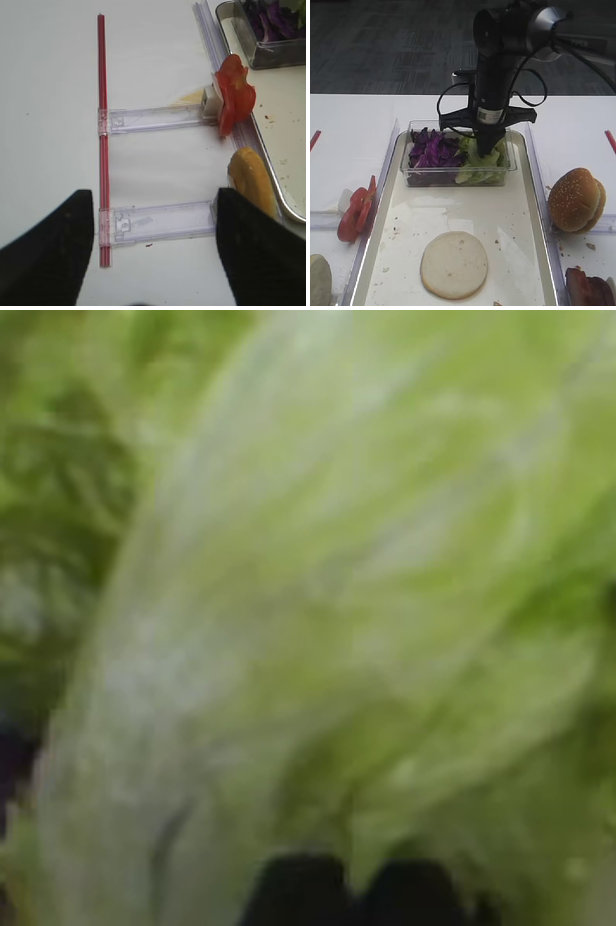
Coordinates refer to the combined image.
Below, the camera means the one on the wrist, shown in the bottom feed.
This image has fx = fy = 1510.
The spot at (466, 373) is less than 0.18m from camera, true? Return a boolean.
true
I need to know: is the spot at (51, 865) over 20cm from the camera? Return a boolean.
false
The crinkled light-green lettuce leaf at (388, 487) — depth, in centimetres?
11cm.
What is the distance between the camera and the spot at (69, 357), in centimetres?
Approximately 12cm.
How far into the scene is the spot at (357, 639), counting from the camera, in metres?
Its depth is about 0.11m.
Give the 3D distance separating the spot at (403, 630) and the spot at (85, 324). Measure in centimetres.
It's about 3cm.
